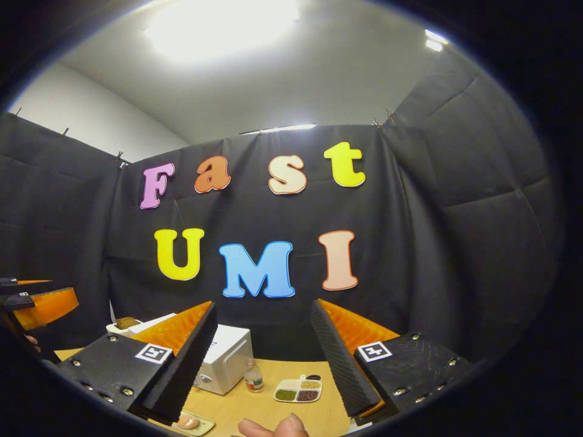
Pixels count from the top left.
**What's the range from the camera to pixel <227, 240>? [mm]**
Around 856 millimetres.

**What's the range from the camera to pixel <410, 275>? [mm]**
Around 698 millimetres.

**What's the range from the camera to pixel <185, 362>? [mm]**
Around 58 millimetres.

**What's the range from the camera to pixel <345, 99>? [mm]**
Around 2183 millimetres.

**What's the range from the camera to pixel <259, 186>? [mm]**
Around 936 millimetres.

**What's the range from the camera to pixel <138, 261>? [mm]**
Around 809 millimetres.

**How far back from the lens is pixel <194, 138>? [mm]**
Around 2819 millimetres.

